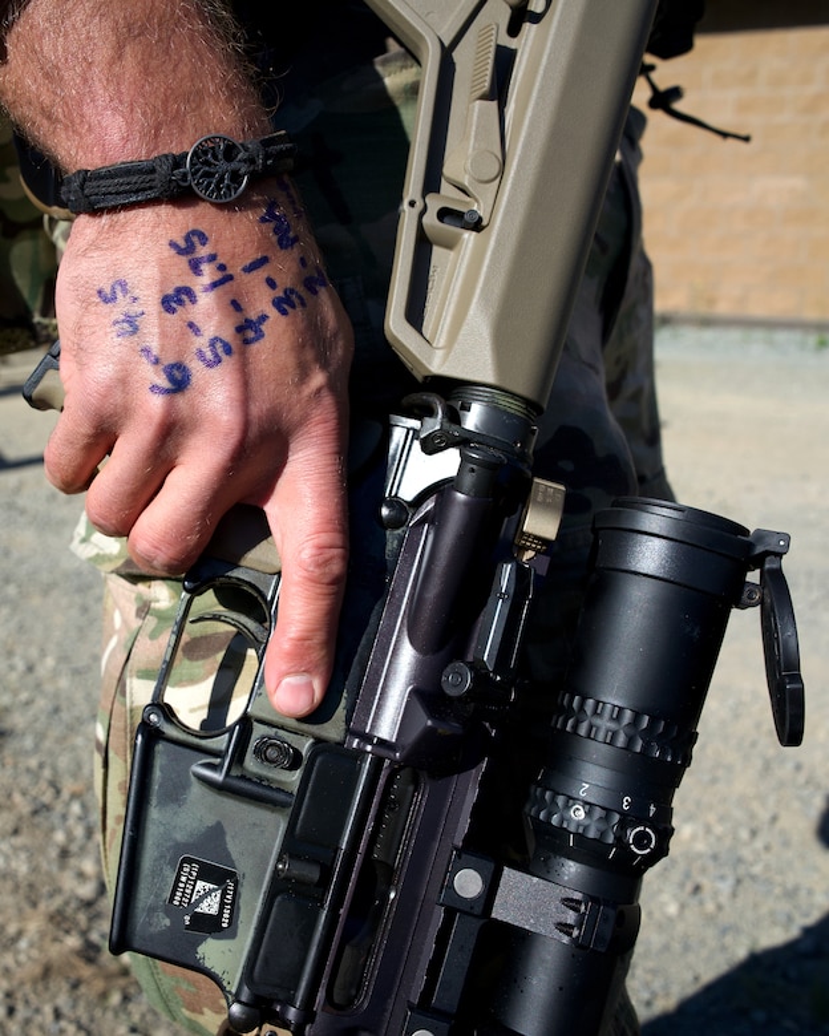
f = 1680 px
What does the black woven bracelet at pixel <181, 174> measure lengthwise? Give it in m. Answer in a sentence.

The real-world length of the black woven bracelet at pixel <181, 174> comes to approximately 0.073 meters.

